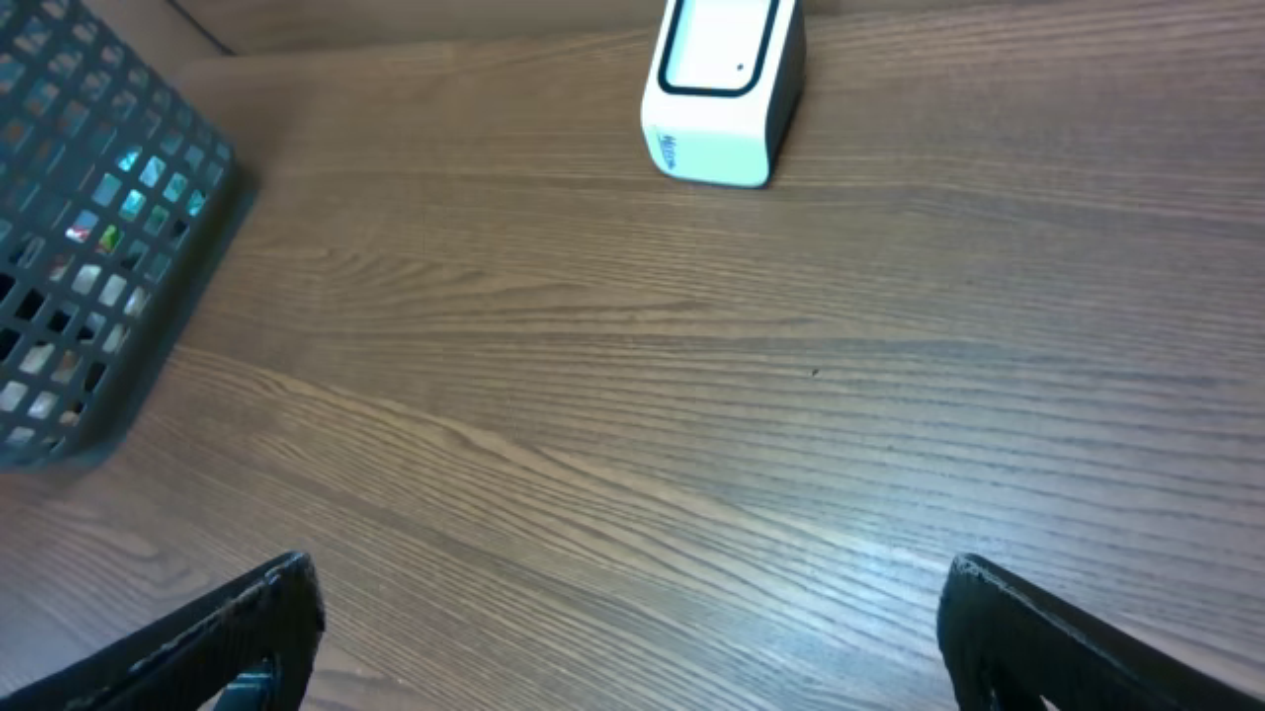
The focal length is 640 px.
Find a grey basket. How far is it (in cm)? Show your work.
Location: (115, 160)
Edge pixels: (118, 42), (118, 435)
Span in pixels = 435 − 42 = 393 px
True span ≈ 33.8 cm
Distance from the camera = focal length × true span ÷ span in pixels = 640 × 33.8 ÷ 393 = 55.0 cm
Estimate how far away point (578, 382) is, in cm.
43.4
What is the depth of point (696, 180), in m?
0.47
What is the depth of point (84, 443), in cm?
55.1
